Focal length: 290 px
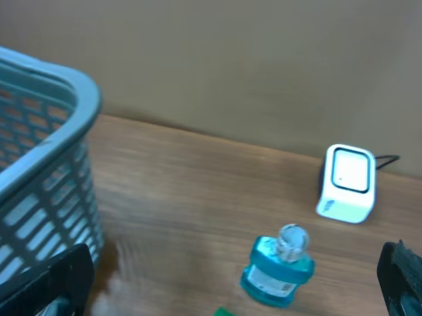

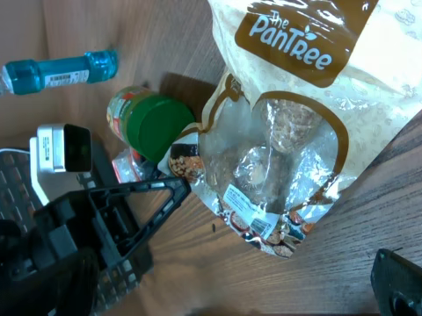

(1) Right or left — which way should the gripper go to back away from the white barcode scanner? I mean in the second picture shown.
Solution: right
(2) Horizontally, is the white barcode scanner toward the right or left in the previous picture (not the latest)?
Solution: right
